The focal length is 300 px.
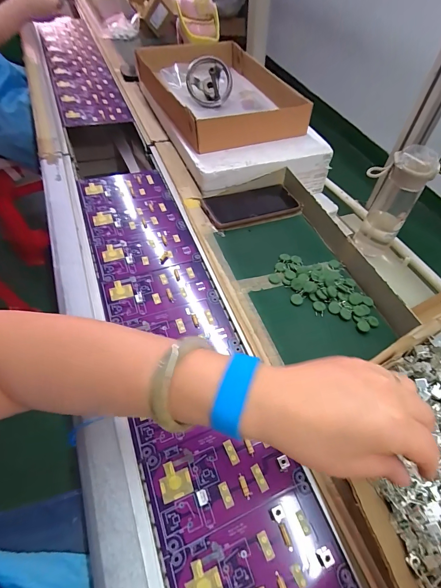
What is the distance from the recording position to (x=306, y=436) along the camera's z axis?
164 mm

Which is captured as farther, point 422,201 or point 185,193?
point 422,201

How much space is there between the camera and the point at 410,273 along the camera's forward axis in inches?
23.60

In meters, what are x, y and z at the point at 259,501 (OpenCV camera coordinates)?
(0.039, 0.199, 0.268)

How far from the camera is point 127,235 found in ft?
1.645

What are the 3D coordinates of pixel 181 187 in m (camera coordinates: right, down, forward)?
(-0.063, -0.187, 0.560)

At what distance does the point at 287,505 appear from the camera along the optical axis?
26.5cm

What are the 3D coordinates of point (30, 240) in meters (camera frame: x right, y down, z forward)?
(-0.869, -0.238, 1.546)

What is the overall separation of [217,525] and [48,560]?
0.237 metres

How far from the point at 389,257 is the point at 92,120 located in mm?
772

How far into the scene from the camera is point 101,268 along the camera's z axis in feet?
1.506

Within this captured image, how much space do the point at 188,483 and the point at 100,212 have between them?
1.467 ft

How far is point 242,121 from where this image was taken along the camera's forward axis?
1.879 feet

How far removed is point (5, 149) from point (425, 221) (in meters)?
2.220

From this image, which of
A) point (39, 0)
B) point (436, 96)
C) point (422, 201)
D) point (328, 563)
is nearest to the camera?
point (328, 563)

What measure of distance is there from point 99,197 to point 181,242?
0.193 meters

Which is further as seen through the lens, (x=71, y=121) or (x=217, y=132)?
(x=71, y=121)

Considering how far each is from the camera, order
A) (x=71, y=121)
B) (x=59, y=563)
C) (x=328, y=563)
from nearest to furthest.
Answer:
1. (x=328, y=563)
2. (x=59, y=563)
3. (x=71, y=121)

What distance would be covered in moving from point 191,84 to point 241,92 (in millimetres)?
115

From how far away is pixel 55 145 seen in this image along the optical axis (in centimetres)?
67.2

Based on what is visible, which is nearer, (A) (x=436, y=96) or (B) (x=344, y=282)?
(B) (x=344, y=282)

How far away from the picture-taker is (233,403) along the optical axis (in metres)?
0.180

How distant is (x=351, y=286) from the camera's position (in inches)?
16.34
